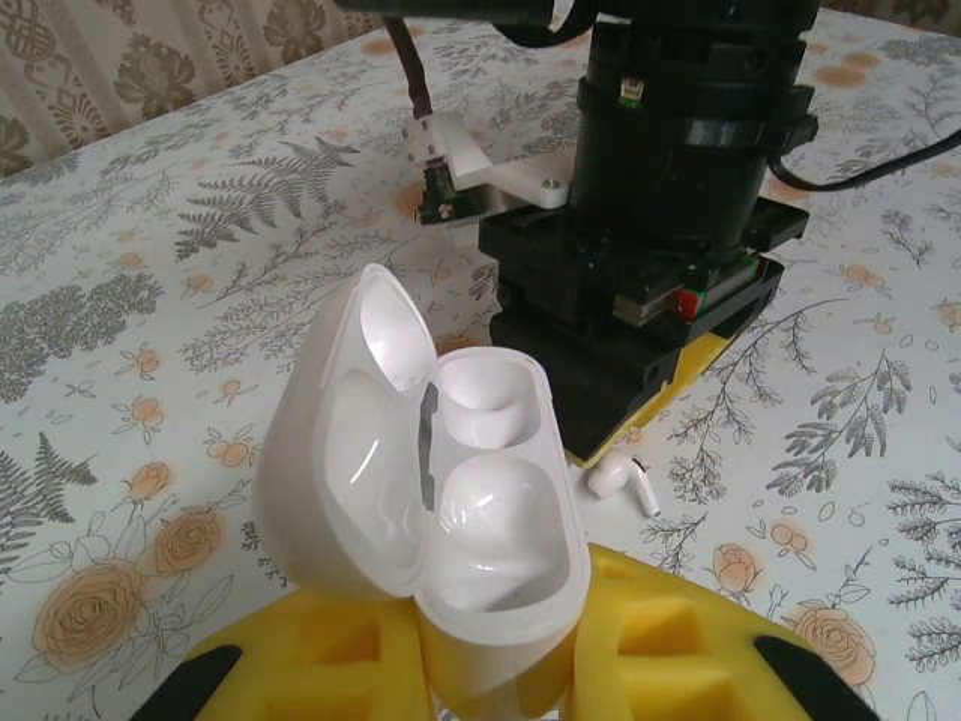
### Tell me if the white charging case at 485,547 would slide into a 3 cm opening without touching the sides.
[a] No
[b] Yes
[a]

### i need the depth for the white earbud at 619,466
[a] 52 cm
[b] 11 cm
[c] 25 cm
[c]

